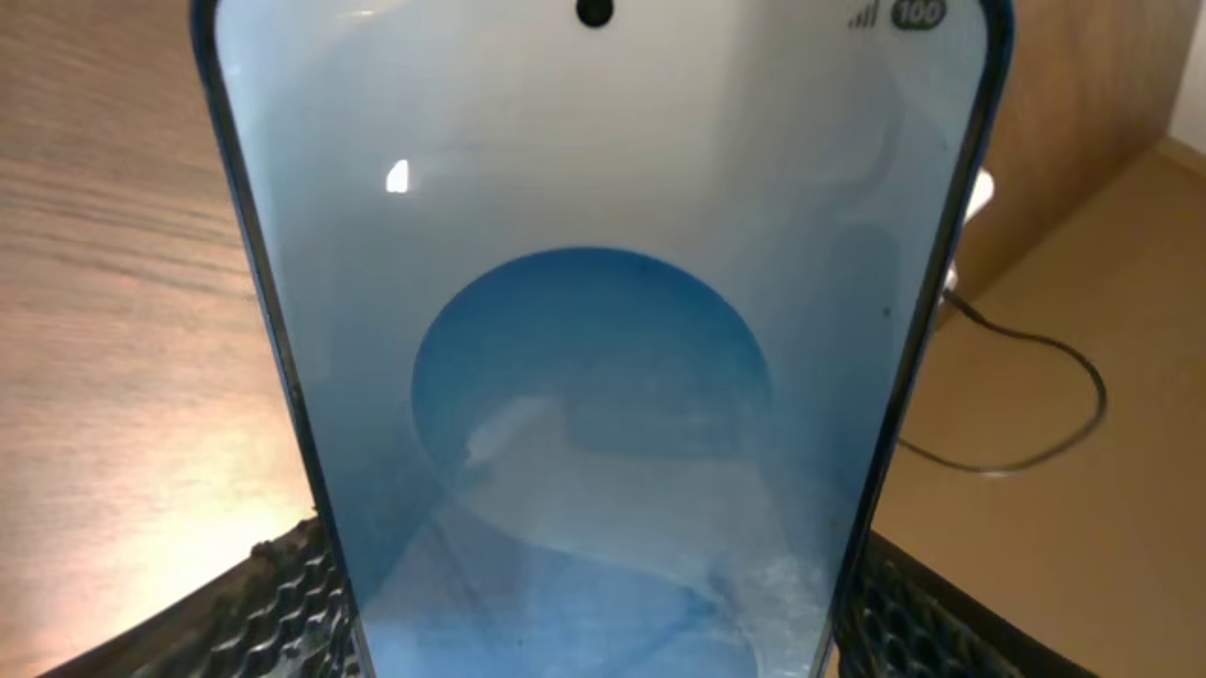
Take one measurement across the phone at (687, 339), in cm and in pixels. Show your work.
Real size ~ 7.8 cm
Edge pixels: (272, 339), (924, 339)
Size in the image = 924 - 272 = 652 px
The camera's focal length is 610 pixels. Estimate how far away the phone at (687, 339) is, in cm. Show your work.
Distance from the camera = focal length * real size / size in the image = 610 * 7.8 / 652 = 7.3 cm
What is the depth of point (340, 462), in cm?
8.2
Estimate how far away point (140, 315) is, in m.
0.201
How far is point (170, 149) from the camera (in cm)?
17.0
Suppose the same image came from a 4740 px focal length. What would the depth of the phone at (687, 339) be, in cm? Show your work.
Distance from the camera = focal length * real size / size in the image = 4740 * 7.8 / 652 = 56.7 cm
